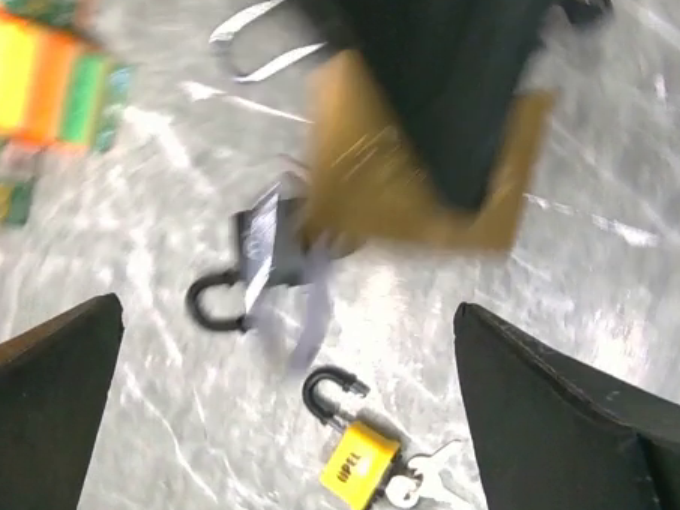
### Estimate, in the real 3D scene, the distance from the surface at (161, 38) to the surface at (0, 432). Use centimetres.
The real-world distance between the surface at (161, 38) and the surface at (0, 432) is approximately 38.6 centimetres.

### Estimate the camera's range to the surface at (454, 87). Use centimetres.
The distance between the lens and the surface at (454, 87) is 14.2 centimetres.

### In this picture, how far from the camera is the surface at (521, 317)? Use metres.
The estimated depth of the surface at (521, 317) from the camera is 0.372 metres.

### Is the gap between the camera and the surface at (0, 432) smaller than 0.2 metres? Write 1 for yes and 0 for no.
1

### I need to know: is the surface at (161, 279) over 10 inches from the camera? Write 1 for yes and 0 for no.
1

